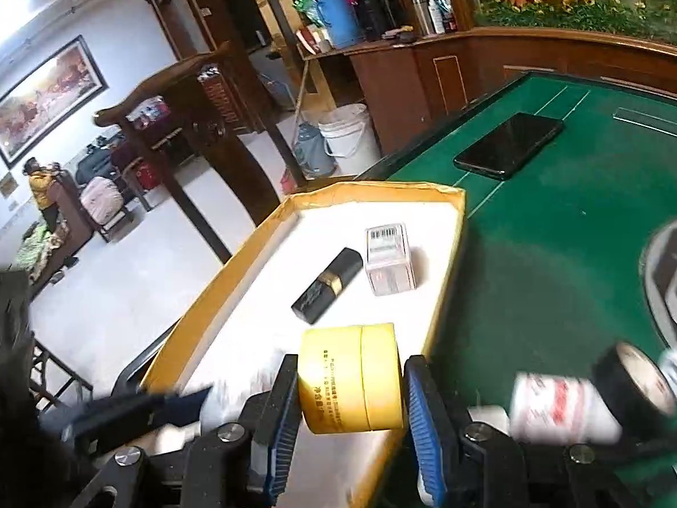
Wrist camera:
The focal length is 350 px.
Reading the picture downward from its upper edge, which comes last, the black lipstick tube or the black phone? the black lipstick tube
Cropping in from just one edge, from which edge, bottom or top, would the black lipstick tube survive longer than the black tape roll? bottom
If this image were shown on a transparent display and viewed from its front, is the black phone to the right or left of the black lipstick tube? right
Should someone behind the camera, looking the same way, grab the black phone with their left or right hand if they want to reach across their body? left
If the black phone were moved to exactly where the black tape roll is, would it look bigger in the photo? yes
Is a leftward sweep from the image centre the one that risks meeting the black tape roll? no
